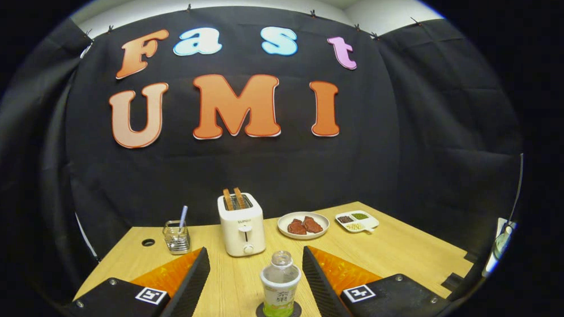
(1) Could you estimate how far the small divided dish seen at (x=357, y=221) is from the camera? In cm, please. Roughly is fine. Answer in a sentence.
Solution: The photo places the small divided dish seen at (x=357, y=221) at a depth of 64 cm.
(2) Which is nearer to the camera, would you say: pixel (x=259, y=77) or the wooden table seen at (x=398, y=247)? Answer in a sentence.
Solution: In the comparison between pixel (x=259, y=77) and the wooden table seen at (x=398, y=247), the closer to the camera is the wooden table seen at (x=398, y=247).
(3) What's the depth of pixel (x=132, y=190) in this frame? In cm, please. Roughly is fine. Answer in a sentence.
Solution: Seen from the camera, pixel (x=132, y=190) lies at a depth of 57 cm.
(4) Pixel (x=308, y=303) or the white toaster seen at (x=241, y=224): which one is nearer the camera? Answer in a sentence.
Solution: Between pixel (x=308, y=303) and the white toaster seen at (x=241, y=224), the one closer to the camera is pixel (x=308, y=303).
(5) quick q: pixel (x=150, y=72) under 30 cm from the cam?
Solution: no
(6) Does pixel (x=300, y=115) appear deeper in the image than pixel (x=393, y=129)?
Solution: no
